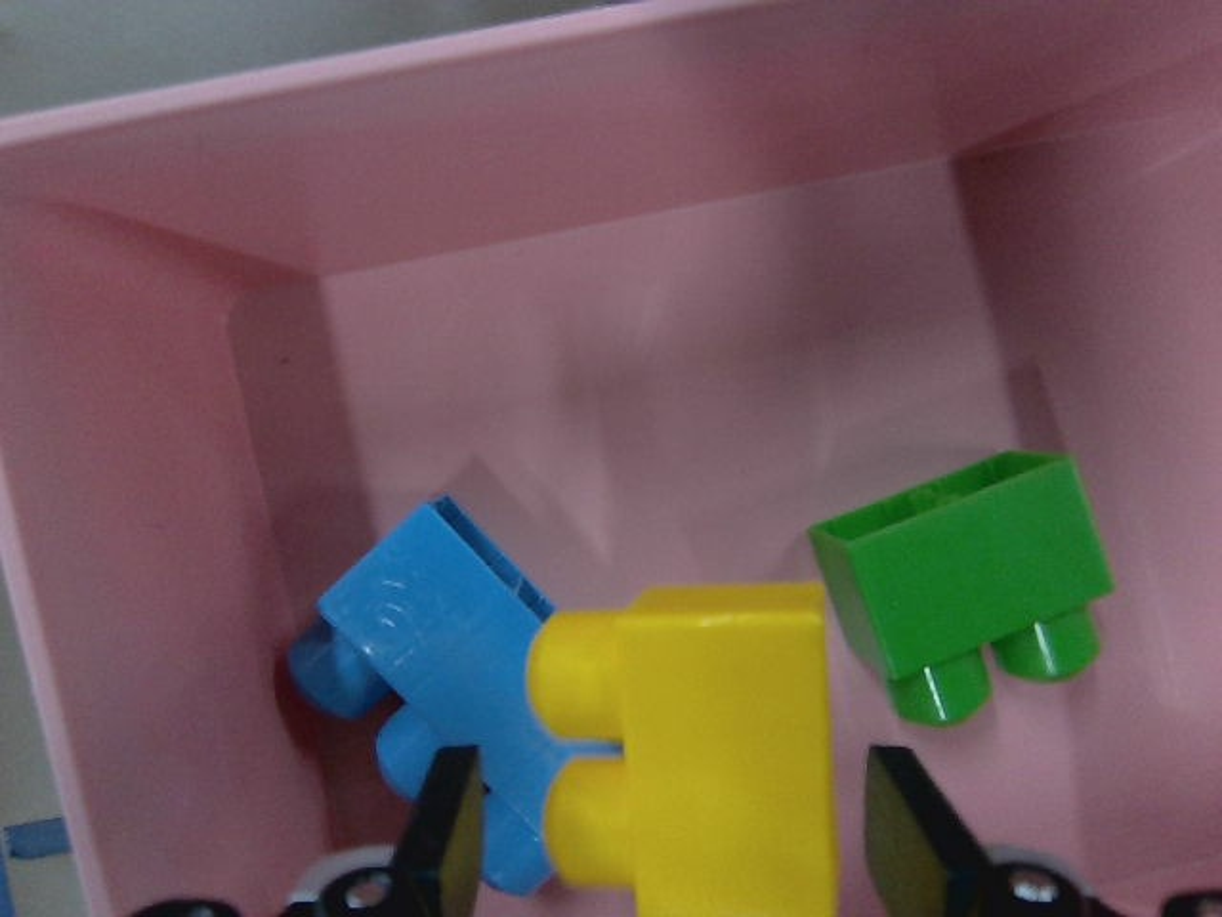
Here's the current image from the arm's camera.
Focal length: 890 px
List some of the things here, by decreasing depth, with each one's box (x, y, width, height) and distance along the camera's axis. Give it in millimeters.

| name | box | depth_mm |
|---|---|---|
| pink plastic bin | [0, 0, 1222, 917] | 252 |
| green toy block | [810, 453, 303, 273] | 225 |
| blue toy block | [288, 497, 304, 397] | 216 |

